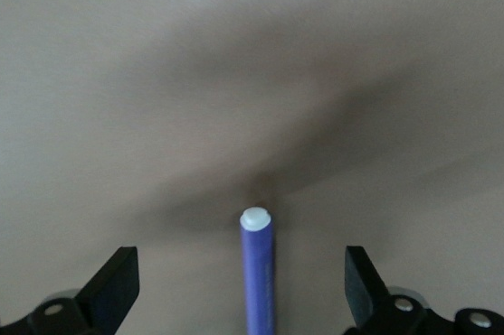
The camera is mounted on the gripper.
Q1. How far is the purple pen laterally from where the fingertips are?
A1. In the left-right direction, the purple pen is displaced from the claw by 0.8 cm to the right.

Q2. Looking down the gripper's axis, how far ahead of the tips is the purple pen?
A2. The axial distance from the jaws to the purple pen is 2.0 cm.

